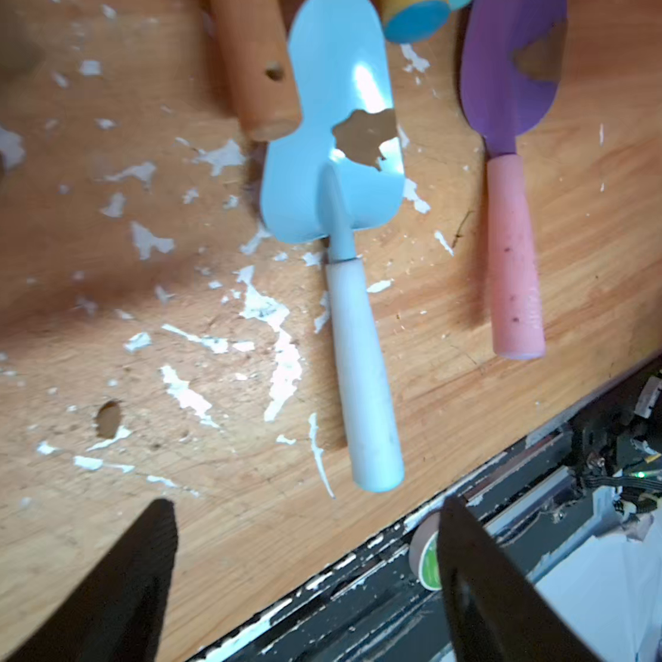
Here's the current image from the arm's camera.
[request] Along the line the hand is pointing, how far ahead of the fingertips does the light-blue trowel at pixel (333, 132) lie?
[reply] About 12.3 centimeters.
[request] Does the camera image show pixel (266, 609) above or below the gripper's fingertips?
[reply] In the camera image, pixel (266, 609) is below the gripper's fingertips.
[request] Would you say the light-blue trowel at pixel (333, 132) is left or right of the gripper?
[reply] Pretty sure it's right.
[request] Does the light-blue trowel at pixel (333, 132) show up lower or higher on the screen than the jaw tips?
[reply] The light-blue trowel at pixel (333, 132) is higher in the image.
